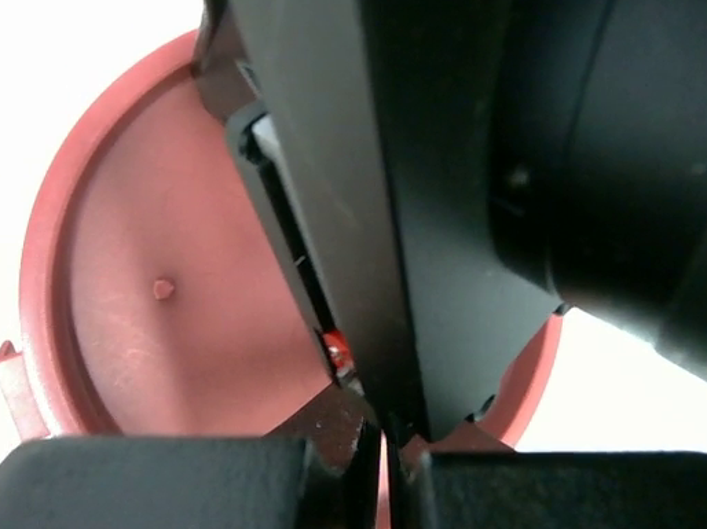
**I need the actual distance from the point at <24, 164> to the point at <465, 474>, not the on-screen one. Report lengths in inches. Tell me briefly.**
Close to 8.5 in.

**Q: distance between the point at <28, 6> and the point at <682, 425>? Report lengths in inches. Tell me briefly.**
I get 15.9 in.

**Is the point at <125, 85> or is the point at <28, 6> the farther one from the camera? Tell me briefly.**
The point at <28, 6> is more distant.

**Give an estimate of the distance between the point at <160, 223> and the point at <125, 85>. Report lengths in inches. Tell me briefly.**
I'd say 1.4 in.

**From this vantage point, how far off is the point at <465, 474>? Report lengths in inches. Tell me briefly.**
I'd say 1.3 in.

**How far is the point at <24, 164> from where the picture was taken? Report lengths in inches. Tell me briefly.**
Somewhere near 7.9 in.

